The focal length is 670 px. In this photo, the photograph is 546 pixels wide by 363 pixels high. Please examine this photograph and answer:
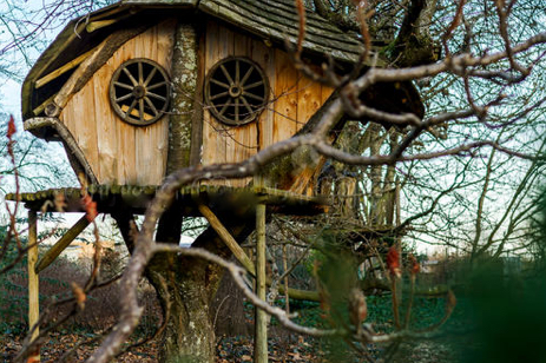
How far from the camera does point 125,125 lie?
261 inches

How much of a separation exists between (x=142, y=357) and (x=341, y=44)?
757 cm

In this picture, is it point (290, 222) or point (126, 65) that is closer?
point (126, 65)

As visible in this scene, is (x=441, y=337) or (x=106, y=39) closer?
(x=441, y=337)

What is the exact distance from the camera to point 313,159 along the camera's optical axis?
22.7 feet

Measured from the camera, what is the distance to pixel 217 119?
6.73 meters

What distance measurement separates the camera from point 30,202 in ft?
22.0

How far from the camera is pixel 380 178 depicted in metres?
11.1

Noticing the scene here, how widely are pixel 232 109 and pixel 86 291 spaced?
16.8ft

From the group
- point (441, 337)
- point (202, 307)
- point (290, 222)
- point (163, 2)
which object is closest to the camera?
point (441, 337)

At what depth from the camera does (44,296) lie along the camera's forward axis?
1288 centimetres

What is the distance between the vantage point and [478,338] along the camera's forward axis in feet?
1.83

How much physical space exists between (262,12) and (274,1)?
41cm

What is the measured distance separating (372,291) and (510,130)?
14.1ft

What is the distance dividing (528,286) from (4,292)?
12.3m

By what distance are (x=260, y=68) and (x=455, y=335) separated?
6.34m

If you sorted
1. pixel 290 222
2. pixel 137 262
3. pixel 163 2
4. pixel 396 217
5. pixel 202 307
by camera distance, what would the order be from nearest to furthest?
pixel 137 262, pixel 163 2, pixel 202 307, pixel 290 222, pixel 396 217

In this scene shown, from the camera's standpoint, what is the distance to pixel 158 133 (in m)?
6.67

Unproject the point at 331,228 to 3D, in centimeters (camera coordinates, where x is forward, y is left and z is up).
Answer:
(917, -79, -63)

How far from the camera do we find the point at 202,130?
6.71m

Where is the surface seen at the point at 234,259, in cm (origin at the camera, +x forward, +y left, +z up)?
(1012, 59, -118)

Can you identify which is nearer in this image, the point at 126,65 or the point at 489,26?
the point at 126,65

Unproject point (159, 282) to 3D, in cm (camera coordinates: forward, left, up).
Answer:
(673, 115, -102)
